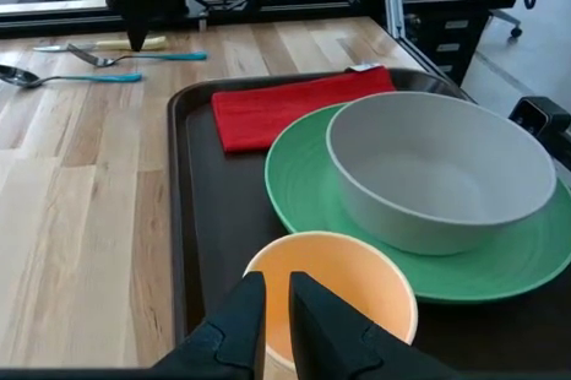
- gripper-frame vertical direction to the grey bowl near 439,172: down
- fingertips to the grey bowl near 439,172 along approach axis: 280 mm
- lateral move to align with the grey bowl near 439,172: 176 mm to the right
